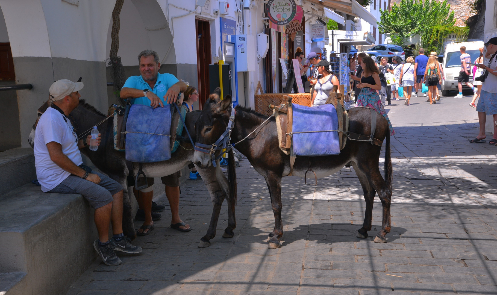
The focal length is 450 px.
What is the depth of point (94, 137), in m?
3.982
